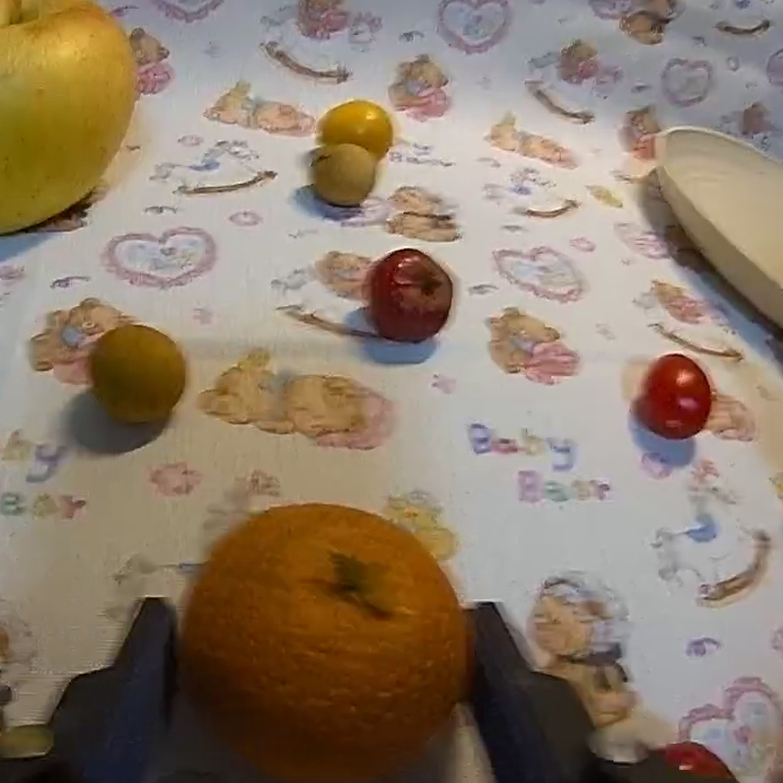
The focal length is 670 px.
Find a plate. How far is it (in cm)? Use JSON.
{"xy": [756, 217], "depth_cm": 29.2}
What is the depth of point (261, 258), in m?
0.206
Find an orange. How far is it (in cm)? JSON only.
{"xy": [325, 631], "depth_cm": 9.5}
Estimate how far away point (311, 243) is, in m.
0.215
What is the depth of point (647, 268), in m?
0.242
